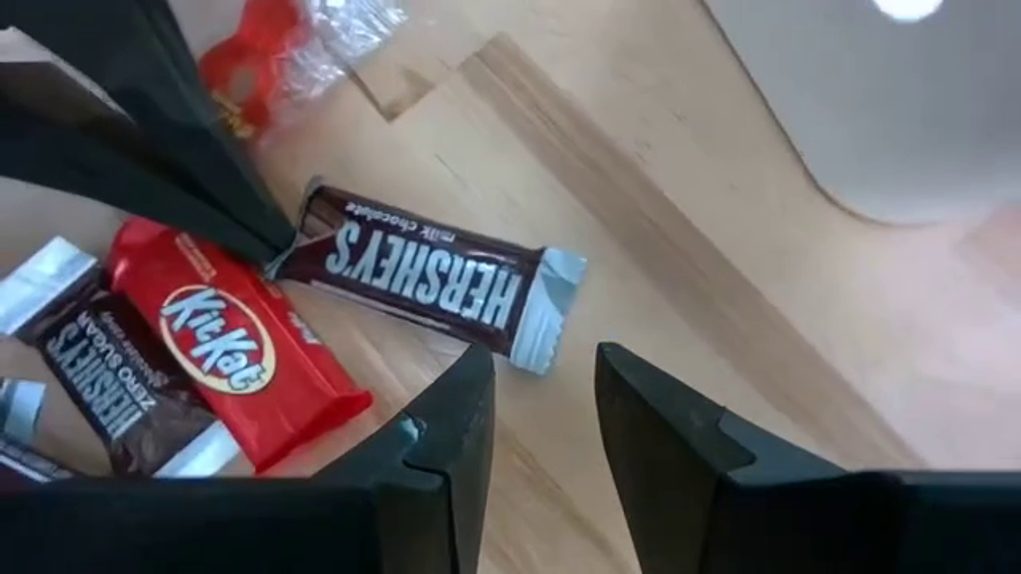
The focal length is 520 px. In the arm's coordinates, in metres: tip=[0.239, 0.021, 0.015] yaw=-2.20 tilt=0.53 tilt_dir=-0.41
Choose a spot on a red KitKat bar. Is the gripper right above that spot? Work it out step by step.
Red KitKat bar: at (281, 393)
Going straight down, the gripper lands at: (561, 372)
Offset right in the image ~ -0.070 m
Offset up in the image ~ -0.005 m
Image right, in the arm's axes = (cos(yaw), sin(yaw)) = (cos(-2.20), sin(-2.20)) = (-0.589, -0.808)
Image up, in the arm's axes = (-sin(yaw), cos(yaw)) = (0.808, -0.589)
Move = offset right * image right + offset up * image up = -0.070 * (-0.589, -0.808) + (-0.005) * (0.808, -0.589) = (0.037, 0.060) m
Goal = tip + move = (0.239, 0.021) + (0.037, 0.060) = (0.276, 0.081) m
Distance to move = sqrt(0.037**2 + 0.060**2) = 0.070 m
Lined up (within 0.02 m)? 0.070 >= 0.02, so no
